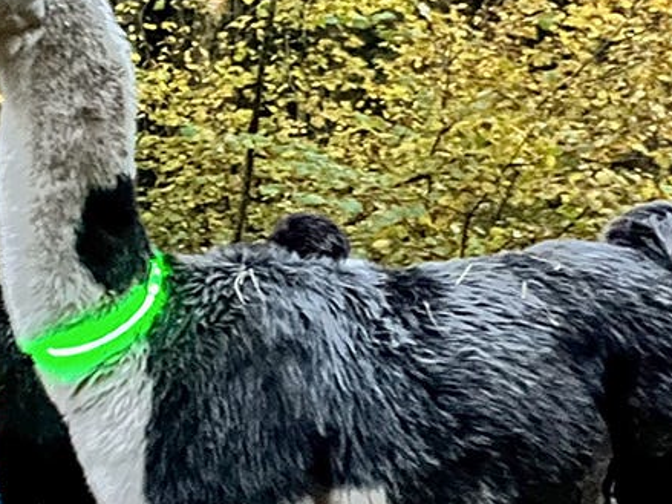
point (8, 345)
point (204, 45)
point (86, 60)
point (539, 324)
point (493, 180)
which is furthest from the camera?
point (204, 45)

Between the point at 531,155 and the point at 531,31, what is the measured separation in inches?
56.1

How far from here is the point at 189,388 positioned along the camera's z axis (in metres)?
2.52

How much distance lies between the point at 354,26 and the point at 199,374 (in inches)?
240

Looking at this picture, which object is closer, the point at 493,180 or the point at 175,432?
the point at 175,432

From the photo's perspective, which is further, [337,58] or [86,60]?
[337,58]

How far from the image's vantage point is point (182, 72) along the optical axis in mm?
8142

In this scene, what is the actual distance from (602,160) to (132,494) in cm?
658

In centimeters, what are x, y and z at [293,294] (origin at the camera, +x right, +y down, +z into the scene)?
(-12, 11, 276)

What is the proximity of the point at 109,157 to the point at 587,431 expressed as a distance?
1.43m

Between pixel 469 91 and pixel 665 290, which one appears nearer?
pixel 665 290

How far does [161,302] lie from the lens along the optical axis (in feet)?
8.53

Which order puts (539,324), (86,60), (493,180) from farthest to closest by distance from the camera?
1. (493,180)
2. (539,324)
3. (86,60)

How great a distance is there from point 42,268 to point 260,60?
17.4 ft

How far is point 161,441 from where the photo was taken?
2475 millimetres

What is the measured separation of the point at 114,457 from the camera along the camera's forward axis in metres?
2.49

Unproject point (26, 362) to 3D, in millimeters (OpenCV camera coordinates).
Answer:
(-1096, 390, 3583)

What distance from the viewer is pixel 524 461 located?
2712mm

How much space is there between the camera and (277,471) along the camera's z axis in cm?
252

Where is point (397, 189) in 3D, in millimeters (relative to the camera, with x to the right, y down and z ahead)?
(424, -451, 7763)

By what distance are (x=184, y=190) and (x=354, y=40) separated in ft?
6.04

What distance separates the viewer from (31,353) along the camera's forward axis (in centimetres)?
252

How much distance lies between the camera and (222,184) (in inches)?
312
